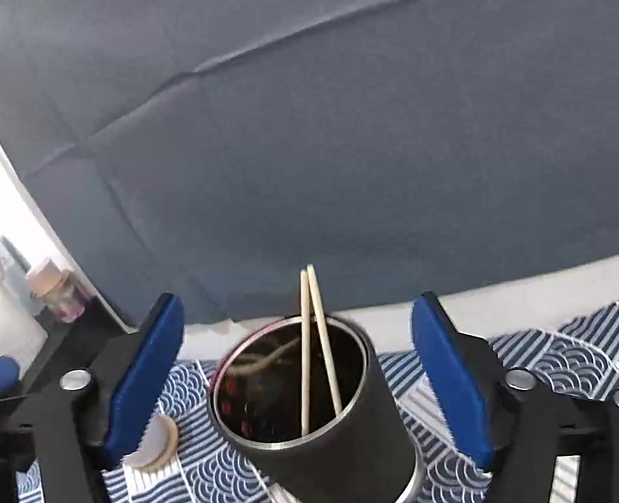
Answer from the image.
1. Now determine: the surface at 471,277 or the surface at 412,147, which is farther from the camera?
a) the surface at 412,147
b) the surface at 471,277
b
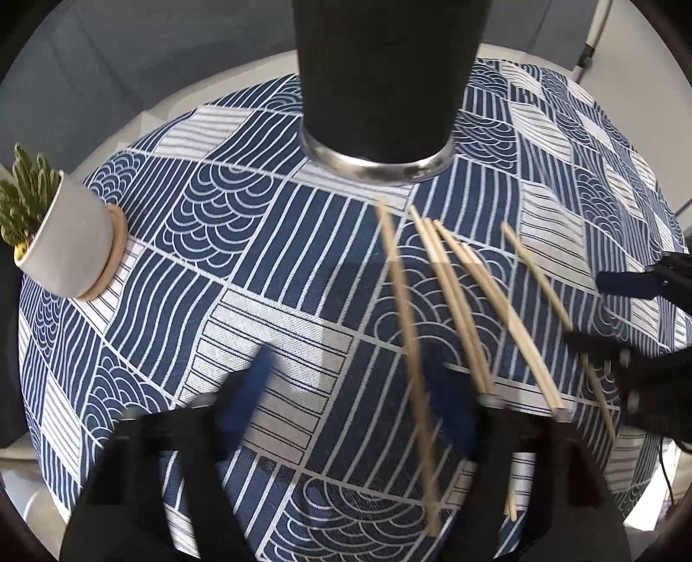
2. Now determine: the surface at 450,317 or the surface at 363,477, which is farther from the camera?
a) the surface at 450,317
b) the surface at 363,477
a
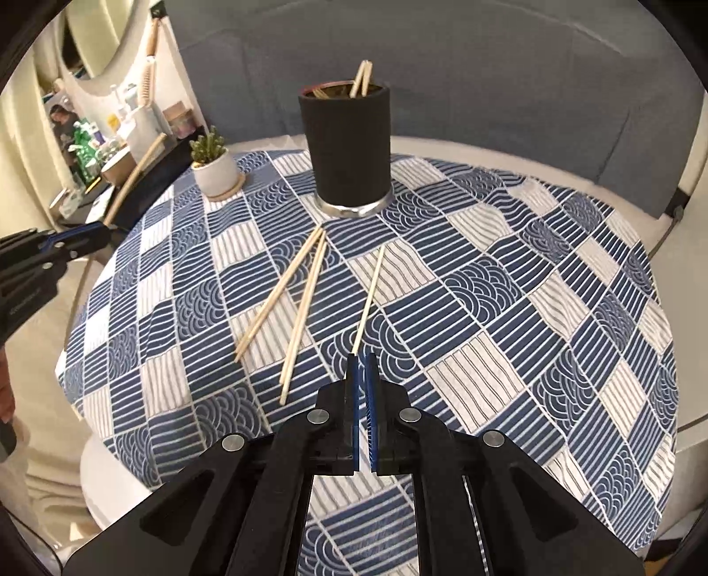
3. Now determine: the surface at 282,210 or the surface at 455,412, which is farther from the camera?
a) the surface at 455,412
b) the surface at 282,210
b
